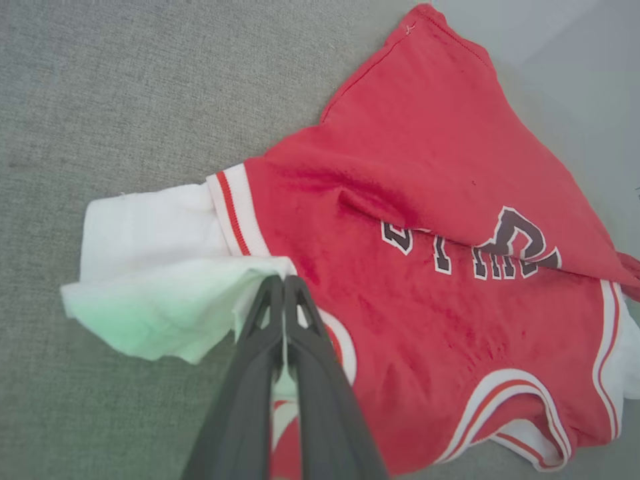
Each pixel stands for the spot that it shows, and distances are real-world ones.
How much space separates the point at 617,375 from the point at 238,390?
0.355 metres

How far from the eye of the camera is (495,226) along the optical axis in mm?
227

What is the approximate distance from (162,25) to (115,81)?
4.6 centimetres

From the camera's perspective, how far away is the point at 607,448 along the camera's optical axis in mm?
273

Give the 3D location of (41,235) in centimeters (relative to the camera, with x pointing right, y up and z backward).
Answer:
(-10.4, 0.2, -11.2)

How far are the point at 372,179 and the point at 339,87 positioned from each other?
7.7 cm

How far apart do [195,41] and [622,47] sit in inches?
36.65

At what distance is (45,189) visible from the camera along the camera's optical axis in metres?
0.116

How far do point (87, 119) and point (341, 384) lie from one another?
0.146 metres

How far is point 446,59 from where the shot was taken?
0.960 feet

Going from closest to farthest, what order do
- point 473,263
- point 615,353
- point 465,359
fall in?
1. point 465,359
2. point 473,263
3. point 615,353

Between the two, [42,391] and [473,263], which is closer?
[42,391]

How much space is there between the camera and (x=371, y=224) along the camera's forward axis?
185mm

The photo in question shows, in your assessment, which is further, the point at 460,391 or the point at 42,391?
the point at 460,391

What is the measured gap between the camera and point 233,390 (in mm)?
62

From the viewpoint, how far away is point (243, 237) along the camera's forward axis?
141 mm

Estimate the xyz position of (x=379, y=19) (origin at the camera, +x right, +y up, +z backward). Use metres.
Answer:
(0.048, 0.182, -0.279)

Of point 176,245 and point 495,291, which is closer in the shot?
point 176,245

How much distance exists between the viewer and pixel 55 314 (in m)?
0.108

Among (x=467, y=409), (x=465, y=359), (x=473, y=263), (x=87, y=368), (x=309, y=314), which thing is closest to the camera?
(x=309, y=314)

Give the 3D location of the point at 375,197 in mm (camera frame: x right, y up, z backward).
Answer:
(30, 23, -182)

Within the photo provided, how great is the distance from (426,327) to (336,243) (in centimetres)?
6.9

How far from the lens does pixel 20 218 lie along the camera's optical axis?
0.359 ft
